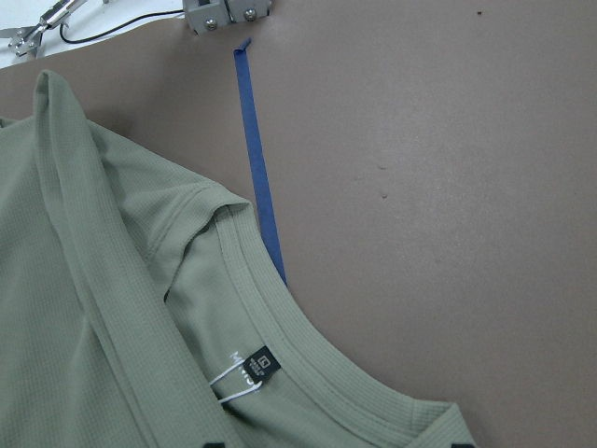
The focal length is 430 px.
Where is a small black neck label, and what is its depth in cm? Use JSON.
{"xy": [259, 364], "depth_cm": 22.9}
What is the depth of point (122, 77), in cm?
35.3
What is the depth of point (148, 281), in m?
0.26
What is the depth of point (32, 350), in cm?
25.3
